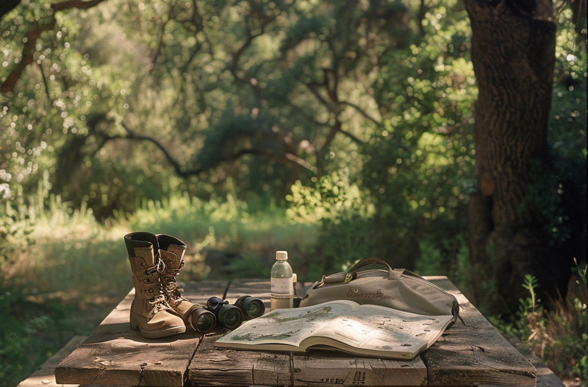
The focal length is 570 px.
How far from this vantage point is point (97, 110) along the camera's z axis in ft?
26.0

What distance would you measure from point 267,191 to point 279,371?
34.7 ft

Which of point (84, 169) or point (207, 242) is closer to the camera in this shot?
point (207, 242)

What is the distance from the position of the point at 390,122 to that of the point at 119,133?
21.0 feet

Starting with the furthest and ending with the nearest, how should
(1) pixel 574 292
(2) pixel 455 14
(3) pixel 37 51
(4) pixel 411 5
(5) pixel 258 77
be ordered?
(5) pixel 258 77
(4) pixel 411 5
(2) pixel 455 14
(3) pixel 37 51
(1) pixel 574 292

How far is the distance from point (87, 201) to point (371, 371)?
376 inches

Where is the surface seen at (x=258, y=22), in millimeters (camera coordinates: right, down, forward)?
(-705, -3375, 11234)

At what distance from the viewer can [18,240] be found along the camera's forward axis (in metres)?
6.07

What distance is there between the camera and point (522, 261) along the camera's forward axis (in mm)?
4656

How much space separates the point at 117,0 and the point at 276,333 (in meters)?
8.13

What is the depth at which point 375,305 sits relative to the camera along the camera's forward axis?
2.58 m

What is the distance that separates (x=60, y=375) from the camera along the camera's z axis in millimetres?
1973

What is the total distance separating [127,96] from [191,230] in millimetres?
5342

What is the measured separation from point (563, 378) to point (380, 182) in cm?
293

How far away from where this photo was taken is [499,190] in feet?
15.6

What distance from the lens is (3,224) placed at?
5.10 m

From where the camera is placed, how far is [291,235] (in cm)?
788

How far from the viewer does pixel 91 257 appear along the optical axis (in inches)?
277

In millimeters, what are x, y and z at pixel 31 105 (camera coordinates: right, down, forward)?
(-2789, -935, 6082)

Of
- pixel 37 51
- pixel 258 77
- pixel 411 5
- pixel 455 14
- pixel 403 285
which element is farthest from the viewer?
pixel 258 77

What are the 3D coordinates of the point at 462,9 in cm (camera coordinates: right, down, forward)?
(218, -239, 740)

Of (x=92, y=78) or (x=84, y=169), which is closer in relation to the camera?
(x=92, y=78)

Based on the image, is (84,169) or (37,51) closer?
(37,51)
